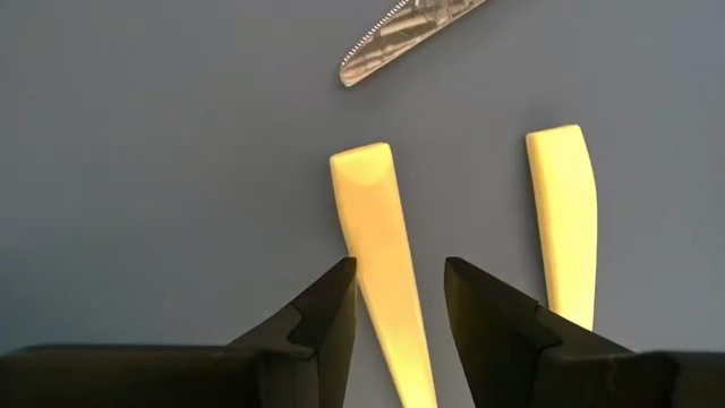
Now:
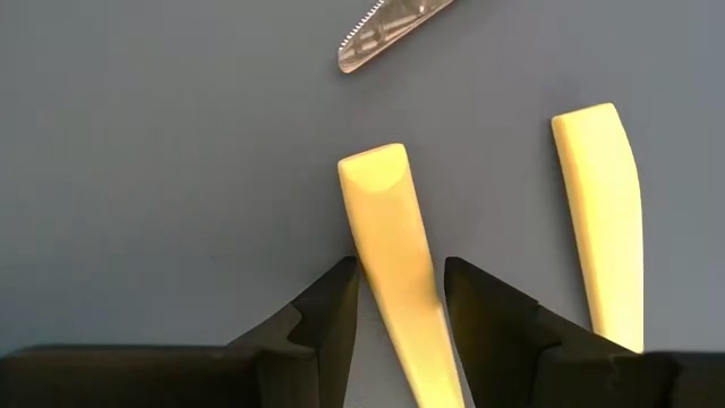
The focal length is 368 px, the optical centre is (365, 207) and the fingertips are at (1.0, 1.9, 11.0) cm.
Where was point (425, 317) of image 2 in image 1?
[405, 309]
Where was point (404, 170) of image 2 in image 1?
[389, 168]
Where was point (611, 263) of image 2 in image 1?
[568, 263]
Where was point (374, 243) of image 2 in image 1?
[361, 233]
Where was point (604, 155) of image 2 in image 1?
[568, 170]
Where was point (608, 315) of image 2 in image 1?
[565, 307]
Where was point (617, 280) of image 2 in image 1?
[573, 277]
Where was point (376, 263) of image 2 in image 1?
[362, 250]
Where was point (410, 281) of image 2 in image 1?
[391, 273]
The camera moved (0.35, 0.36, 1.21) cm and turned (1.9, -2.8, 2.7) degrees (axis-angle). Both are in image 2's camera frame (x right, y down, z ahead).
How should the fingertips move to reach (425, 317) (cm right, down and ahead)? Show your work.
In image 1: (405, 309)
Lens distortion: small
Corrected for the turn = (405, 309) rotated by (-1.9, 2.8, -2.7) degrees = (429, 321)
Disparity in x = 429 - 425 = 4 px, too small to triangulate
Estimated depth ≈ 10.1 cm
Right of the camera = (x - centre x) · depth / focal length = (425 - 365) · 10.1 / 368 = 1.6 cm
Down from the camera = (y - centre y) · depth / focal length = (317 - 207) · 10.1 / 368 = 3.0 cm
Offset = (right, down, depth) - fingertips = (1.6, 3.0, 10.1) - (1.0, 1.9, 11.0) = (0.6, 1.1, -0.9) cm
Between the fingers? yes
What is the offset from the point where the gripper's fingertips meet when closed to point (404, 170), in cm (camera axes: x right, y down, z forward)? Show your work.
In image 1: (389, 168)
Lens distortion: small
Corrected for the turn = (389, 168) rotated by (-1.9, 2.8, -2.7) degrees = (405, 179)
Disparity in y = 179 - 170 = 9 px, too small to triangulate
Estimated depth ≈ 9.3 cm
Right of the camera = (x - centre x) · depth / focal length = (404 - 365) · 9.3 / 368 = 1.0 cm
Down from the camera = (y - centre y) · depth / focal length = (170 - 207) · 9.3 / 368 = -0.9 cm
Offset = (right, down, depth) - fingertips = (1.0, -0.9, 9.3) - (1.0, 1.9, 11.0) = (0.0, -2.8, -1.7) cm
Between the fingers? no
